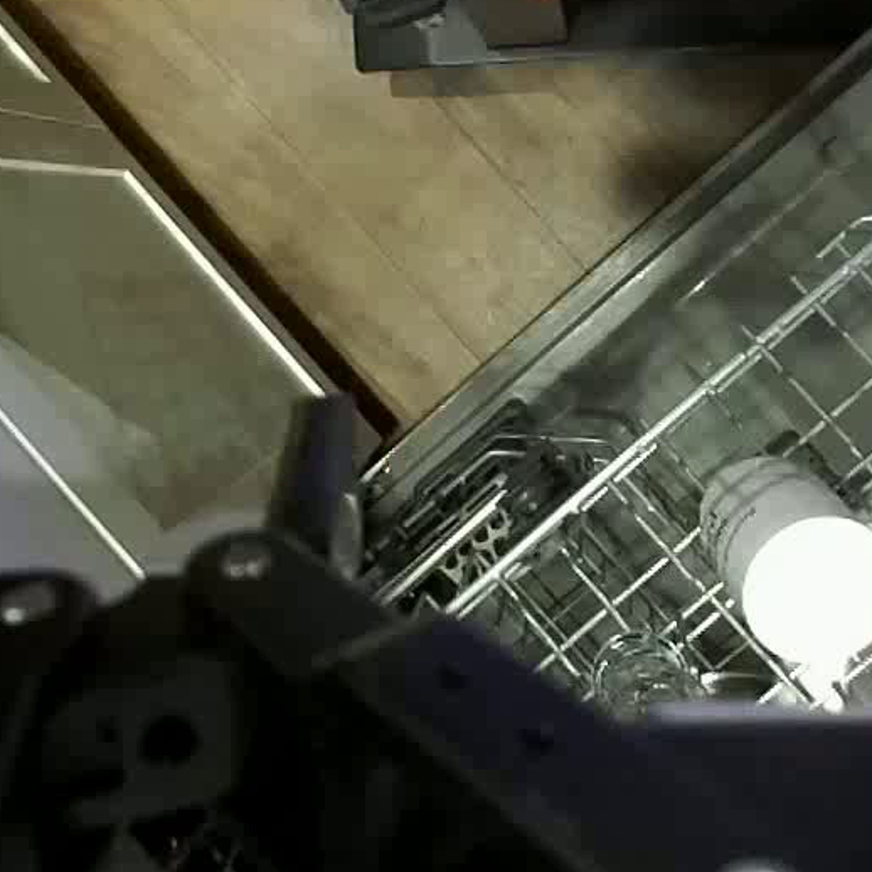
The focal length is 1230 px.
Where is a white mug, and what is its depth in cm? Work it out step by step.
Location: (818, 586)
Opposite edges: (747, 626), (847, 508)
Apparent span = √((847 − 747)² + (626 − 508)²) = 155 px
True span ≈ 8.2 cm
Distance from the camera = focal length × true span / apparent span = 1230 × 8.2 / 155 = 65.1 cm
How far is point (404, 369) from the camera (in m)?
1.473
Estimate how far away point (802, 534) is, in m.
0.647
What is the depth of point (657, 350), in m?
1.207
